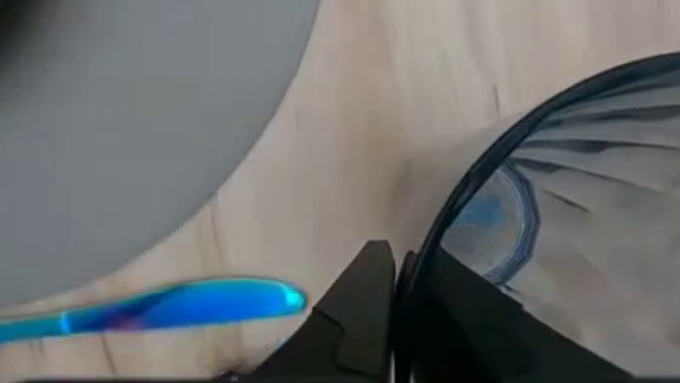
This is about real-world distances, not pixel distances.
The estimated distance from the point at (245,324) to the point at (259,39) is 132 mm.
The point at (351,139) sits 249 mm from the camera.
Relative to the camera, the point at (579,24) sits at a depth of 243 mm.
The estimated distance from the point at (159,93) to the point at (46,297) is 111 mm.
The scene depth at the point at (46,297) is 259 mm.
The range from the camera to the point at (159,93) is 247 mm.
